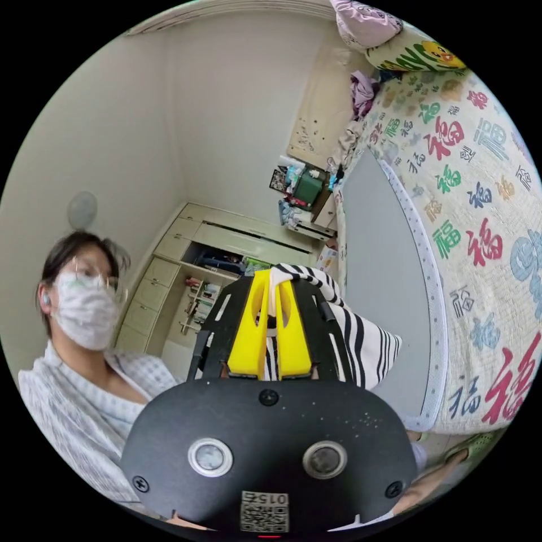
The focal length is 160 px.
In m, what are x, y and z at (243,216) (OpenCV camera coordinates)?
(-0.487, -1.060, 2.795)

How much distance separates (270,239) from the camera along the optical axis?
8.720 feet

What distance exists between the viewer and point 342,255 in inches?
36.38

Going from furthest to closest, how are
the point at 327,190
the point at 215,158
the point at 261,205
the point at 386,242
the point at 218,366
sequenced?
1. the point at 261,205
2. the point at 215,158
3. the point at 327,190
4. the point at 386,242
5. the point at 218,366

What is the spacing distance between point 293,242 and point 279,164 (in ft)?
4.198

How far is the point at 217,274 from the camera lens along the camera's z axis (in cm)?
228.3

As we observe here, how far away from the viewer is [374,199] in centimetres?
65.5

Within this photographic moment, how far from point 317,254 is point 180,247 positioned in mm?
2272

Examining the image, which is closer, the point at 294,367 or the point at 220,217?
the point at 294,367

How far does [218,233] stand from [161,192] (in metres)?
1.202

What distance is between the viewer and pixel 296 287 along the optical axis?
10.0 cm

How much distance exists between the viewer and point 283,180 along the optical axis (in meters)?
1.985

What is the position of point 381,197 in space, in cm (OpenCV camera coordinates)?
(52.9, -36.1, 59.4)

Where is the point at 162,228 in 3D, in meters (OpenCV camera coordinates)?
(-1.903, -0.804, 2.390)

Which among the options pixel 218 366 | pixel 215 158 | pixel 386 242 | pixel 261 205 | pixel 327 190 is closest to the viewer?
pixel 218 366

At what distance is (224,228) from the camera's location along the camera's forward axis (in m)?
2.649

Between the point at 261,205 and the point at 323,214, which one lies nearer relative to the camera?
the point at 323,214

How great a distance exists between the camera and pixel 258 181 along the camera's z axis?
2161mm

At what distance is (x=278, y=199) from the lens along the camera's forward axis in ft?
7.710

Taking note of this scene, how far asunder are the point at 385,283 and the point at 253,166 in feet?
7.389

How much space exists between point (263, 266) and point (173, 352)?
208.5 cm

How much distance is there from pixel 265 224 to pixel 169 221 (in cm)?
176.5

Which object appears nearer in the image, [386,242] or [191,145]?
[386,242]
